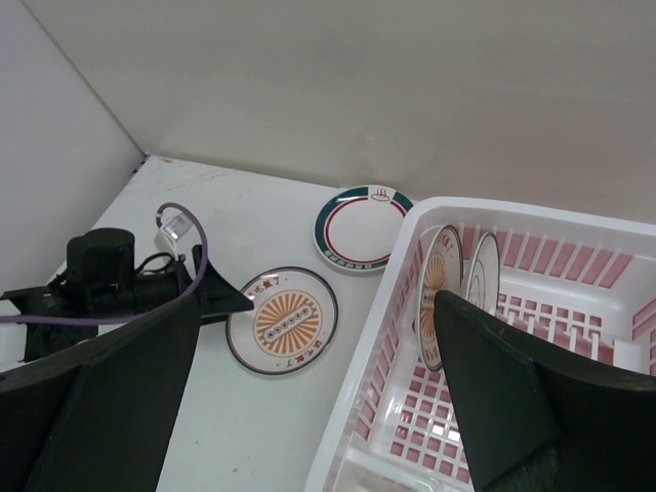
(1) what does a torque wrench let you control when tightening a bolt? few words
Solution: how much torque is applied
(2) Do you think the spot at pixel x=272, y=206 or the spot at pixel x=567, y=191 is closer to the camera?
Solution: the spot at pixel x=567, y=191
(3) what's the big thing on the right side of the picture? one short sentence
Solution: It's a white plastic dish rack.
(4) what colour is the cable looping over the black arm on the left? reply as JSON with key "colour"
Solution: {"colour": "purple"}
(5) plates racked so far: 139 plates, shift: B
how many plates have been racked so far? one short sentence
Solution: 139 plates have been racked so far.
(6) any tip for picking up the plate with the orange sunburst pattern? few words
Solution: grip the rim gently, don't drop it
